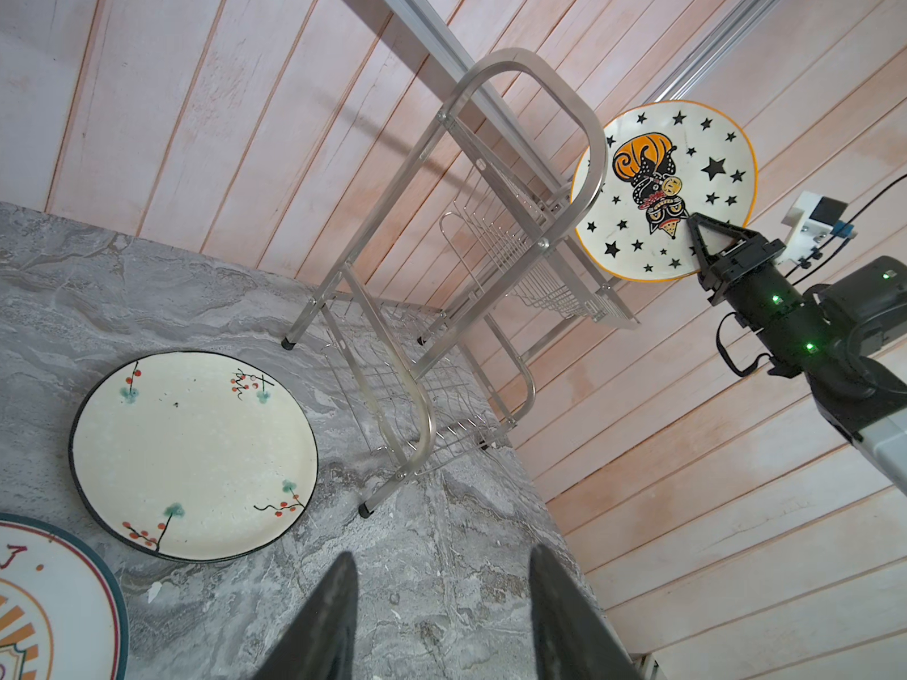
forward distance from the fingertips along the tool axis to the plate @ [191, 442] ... 21.6 centimeters
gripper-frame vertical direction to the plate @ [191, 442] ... Down
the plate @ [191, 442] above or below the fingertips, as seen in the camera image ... Above
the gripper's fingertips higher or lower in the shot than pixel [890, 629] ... Higher
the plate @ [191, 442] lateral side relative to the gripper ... Left
